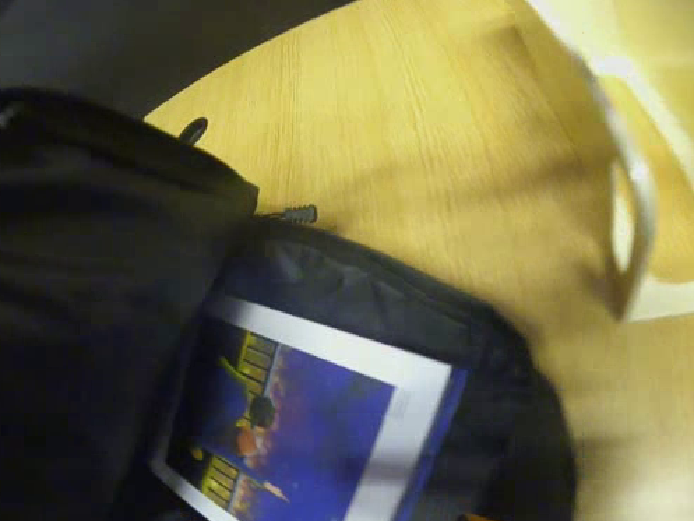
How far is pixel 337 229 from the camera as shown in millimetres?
341

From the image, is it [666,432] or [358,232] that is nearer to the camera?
[666,432]

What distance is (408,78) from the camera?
37.2 centimetres

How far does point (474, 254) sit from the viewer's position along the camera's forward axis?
0.27m

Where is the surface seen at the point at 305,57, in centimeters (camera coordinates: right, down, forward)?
(-4.3, -27.0, 47.1)

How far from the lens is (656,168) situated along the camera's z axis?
223mm

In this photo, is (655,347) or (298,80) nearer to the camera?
(655,347)

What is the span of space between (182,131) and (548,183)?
470 mm

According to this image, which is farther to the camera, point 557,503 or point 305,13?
point 305,13

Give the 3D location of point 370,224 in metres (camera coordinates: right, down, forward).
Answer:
(0.017, -0.030, 0.326)

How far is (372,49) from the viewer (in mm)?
418

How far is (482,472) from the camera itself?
0.21 metres

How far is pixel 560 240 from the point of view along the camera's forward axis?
0.812 feet

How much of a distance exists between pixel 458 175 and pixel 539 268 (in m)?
0.10

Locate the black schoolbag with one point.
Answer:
(386, 292)

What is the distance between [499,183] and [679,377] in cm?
17.5

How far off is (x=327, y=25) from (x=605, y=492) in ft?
1.88

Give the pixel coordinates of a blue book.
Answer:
[300, 447]

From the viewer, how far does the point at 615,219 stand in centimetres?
23.3
